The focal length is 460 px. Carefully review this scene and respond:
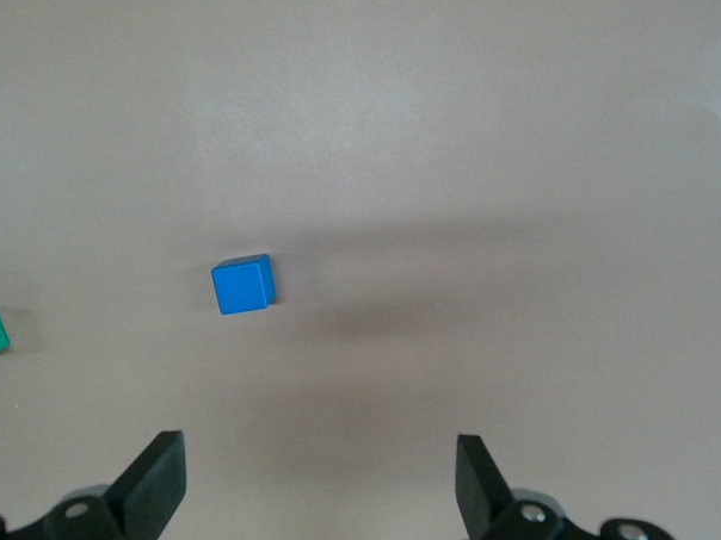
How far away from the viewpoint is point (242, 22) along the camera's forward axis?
455mm

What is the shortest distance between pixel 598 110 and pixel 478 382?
321 mm

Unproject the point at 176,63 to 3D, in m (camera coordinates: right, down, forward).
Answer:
(-0.186, -0.208, 0.463)

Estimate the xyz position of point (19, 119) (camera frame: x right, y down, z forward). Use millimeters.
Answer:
(-354, -156, 473)

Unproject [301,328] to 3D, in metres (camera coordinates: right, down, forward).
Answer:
(-0.067, 0.067, 0.525)

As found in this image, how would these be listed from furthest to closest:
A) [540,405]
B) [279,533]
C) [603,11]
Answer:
[279,533] > [540,405] > [603,11]

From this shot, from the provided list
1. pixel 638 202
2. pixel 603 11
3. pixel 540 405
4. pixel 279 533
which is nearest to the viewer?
pixel 603 11

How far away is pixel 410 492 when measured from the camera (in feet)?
1.882

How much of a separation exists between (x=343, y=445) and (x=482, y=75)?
444 mm

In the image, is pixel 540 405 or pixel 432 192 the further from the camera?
pixel 540 405

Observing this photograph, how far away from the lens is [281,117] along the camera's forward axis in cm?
47.5

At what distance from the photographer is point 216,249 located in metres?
0.505

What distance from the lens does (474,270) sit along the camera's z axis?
1.678 ft

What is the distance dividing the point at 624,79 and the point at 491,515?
49.7cm

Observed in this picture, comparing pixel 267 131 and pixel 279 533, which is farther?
pixel 279 533

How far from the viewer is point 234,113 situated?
474 mm

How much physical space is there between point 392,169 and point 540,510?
1.365 feet

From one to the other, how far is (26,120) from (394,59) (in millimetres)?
385

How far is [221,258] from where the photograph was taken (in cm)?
50.6

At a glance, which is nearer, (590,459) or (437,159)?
(437,159)

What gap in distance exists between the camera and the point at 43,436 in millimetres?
553

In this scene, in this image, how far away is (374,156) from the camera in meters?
0.484

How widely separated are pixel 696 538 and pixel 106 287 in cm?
79.1
